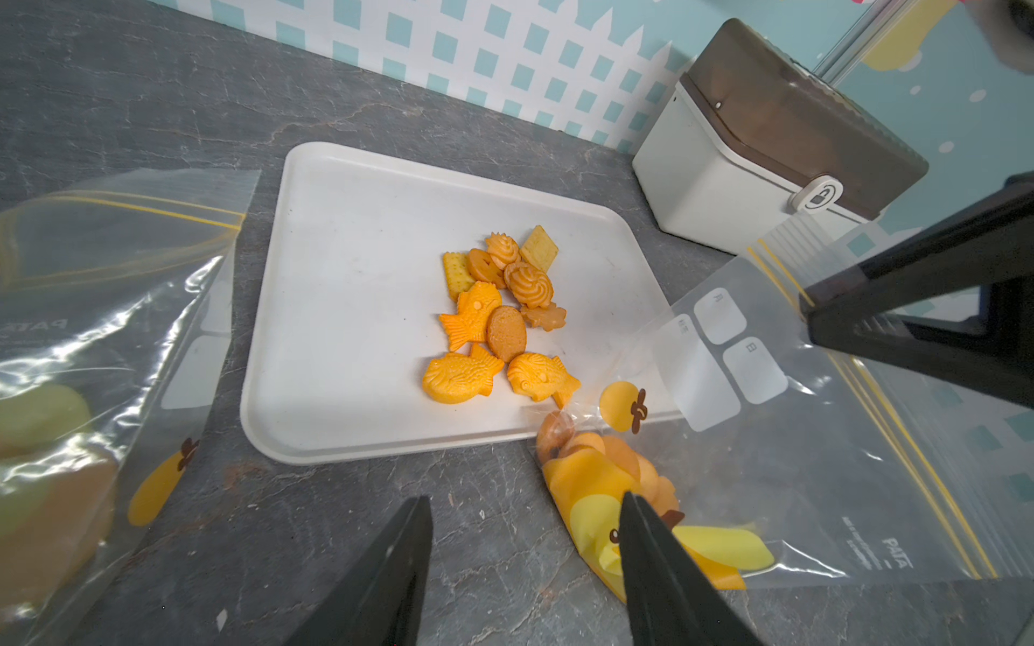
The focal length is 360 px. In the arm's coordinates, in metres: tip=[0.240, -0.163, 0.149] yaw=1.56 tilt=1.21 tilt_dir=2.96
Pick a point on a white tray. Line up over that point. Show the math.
White tray: pixel (371, 213)
Where the gripper would land: (414, 579)
Error right in the image ≈ -0.086 m
Error up in the image ≈ 0.247 m
Image right, in the arm's axes = (cos(yaw), sin(yaw)) = (cos(1.56), sin(1.56)) = (0.011, 1.000)
Image up, in the arm's axes = (-sin(yaw), cos(yaw)) = (-1.000, 0.011)
Move = error right · image right + error up · image up = -0.086 · (0.011, 1.000) + 0.247 · (-1.000, 0.011) = (-0.248, -0.083) m
Goal = tip + move = (0.240, -0.163) + (-0.248, -0.083) = (-0.008, -0.246) m
Distance to move = √((-0.248)² + (-0.083)²) = 0.262 m
Lined up to begin with (within 0.02 m)? 0.262 ≥ 0.02, so no
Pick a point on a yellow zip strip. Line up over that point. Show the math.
Yellow zip strip: pixel (881, 425)
Where the gripper would land: (414, 579)
Error right in the image ≈ 0.150 m
Error up in the image ≈ 0.041 m
Image right, in the arm's axes = (cos(yaw), sin(yaw)) = (cos(1.56), sin(1.56)) = (0.011, 1.000)
Image up, in the arm's axes = (-sin(yaw), cos(yaw)) = (-1.000, 0.011)
Move = error right · image right + error up · image up = 0.150 · (0.011, 1.000) + 0.041 · (-1.000, 0.011) = (-0.039, 0.150) m
Goal = tip + move = (0.240, -0.163) + (-0.039, 0.150) = (0.201, -0.013) m
Distance to move = √((-0.039)² + 0.150²) = 0.155 m
Lined up to begin with (within 0.02 m)? 0.155 ≥ 0.02, so no
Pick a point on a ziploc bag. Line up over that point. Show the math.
Ziploc bag: pixel (120, 330)
Where the gripper would land: (414, 579)
Error right in the image ≈ -0.130 m
Error up in the image ≈ 0.055 m
Image right, in the arm's axes = (cos(yaw), sin(yaw)) = (cos(1.56), sin(1.56)) = (0.011, 1.000)
Image up, in the arm's axes = (-sin(yaw), cos(yaw)) = (-1.000, 0.011)
Move = error right · image right + error up · image up = -0.130 · (0.011, 1.000) + 0.055 · (-1.000, 0.011) = (-0.056, -0.129) m
Goal = tip + move = (0.240, -0.163) + (-0.056, -0.129) = (0.184, -0.292) m
Distance to move = √((-0.056)² + (-0.129)²) = 0.141 m
Lined up to begin with (within 0.02 m)? 0.141 ≥ 0.02, so no
